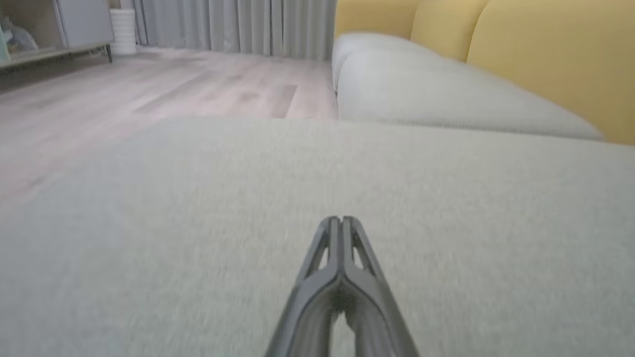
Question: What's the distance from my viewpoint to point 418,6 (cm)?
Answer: 262cm

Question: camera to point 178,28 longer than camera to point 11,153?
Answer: yes

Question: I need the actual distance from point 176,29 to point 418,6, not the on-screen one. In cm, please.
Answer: 248cm

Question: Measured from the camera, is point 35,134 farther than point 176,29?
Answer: no

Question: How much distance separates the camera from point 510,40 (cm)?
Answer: 122cm

